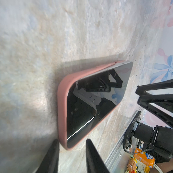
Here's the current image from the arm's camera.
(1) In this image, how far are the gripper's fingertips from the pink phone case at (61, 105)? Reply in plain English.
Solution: The gap is 4.4 centimeters.
